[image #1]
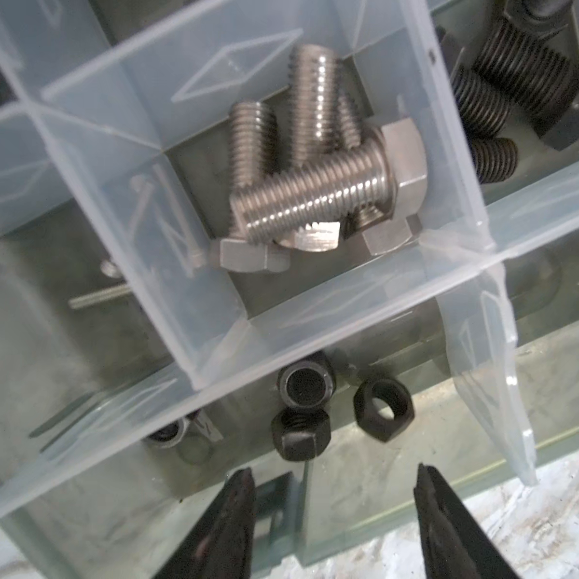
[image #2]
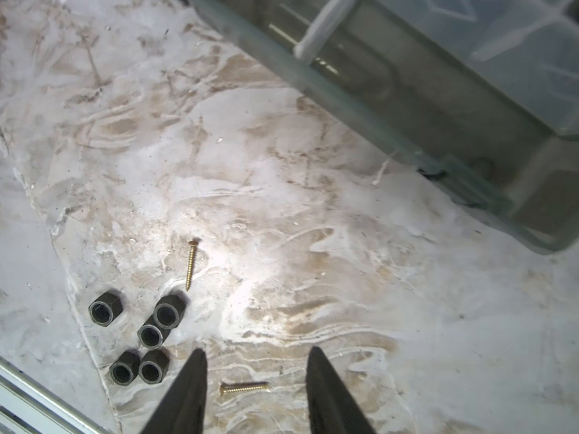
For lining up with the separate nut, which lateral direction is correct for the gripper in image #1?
right
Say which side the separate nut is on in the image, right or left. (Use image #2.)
left
